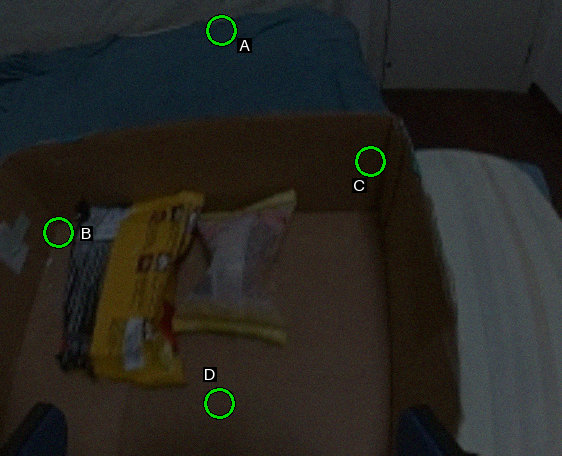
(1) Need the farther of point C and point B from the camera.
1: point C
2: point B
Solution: 2
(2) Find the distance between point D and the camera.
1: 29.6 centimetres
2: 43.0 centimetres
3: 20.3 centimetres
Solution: 1
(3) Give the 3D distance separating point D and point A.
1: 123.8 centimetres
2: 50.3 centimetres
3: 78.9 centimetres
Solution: 1
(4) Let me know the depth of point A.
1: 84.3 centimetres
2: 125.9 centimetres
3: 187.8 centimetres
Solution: 2
